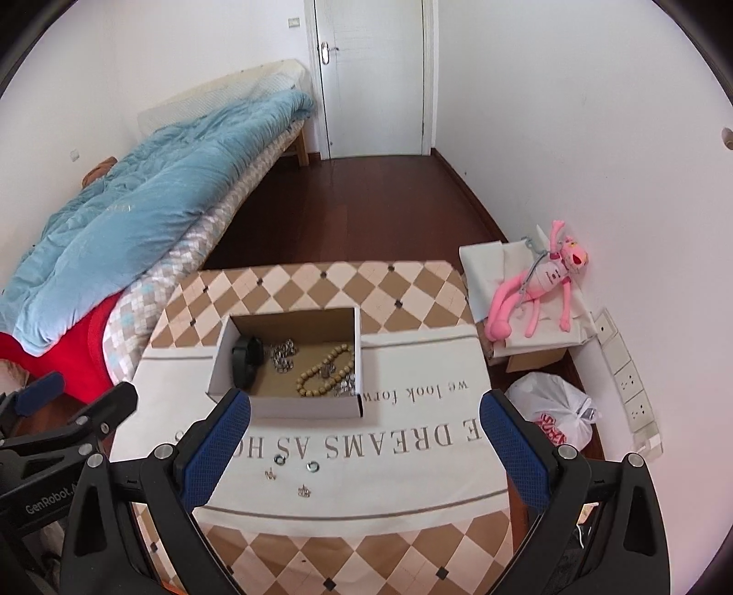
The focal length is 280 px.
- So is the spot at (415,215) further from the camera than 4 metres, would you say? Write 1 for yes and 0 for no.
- 0
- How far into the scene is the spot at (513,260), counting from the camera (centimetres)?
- 86.9 centimetres.
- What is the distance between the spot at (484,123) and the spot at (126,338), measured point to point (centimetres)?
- 167.2 centimetres.
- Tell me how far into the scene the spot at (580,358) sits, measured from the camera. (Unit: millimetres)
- 702 millimetres.
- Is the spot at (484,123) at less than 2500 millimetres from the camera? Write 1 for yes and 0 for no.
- 1
